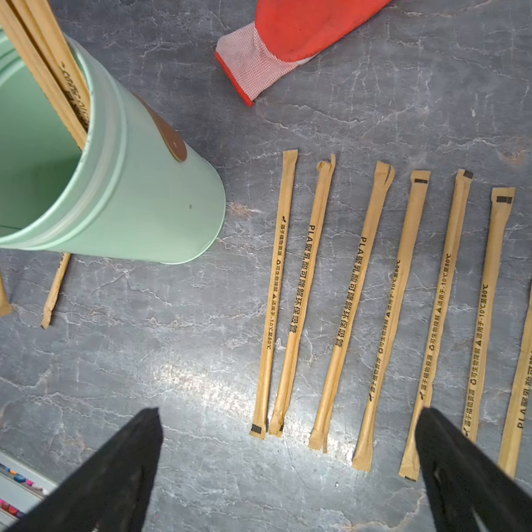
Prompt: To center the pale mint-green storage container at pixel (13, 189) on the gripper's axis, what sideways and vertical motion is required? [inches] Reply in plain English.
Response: Jog 6.4 inches to the left and 1.7 inches up.

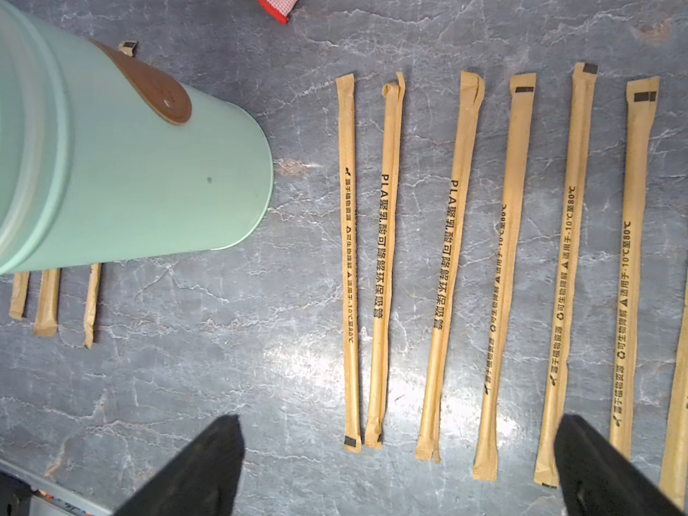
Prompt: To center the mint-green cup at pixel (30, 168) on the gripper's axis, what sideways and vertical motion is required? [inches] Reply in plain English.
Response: Jog 5.0 inches to the left and 1.9 inches up.

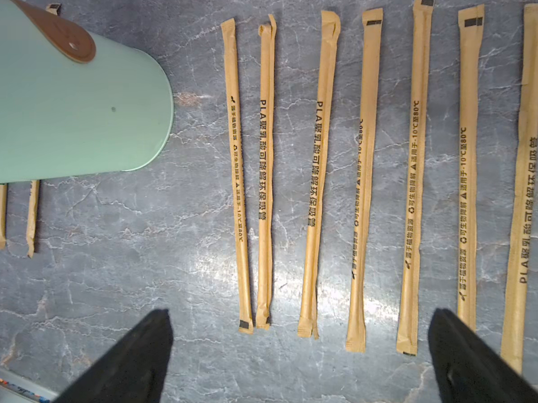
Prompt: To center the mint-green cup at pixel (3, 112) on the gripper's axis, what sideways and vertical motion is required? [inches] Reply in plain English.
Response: Jog 5.6 inches to the left and 1.6 inches up.

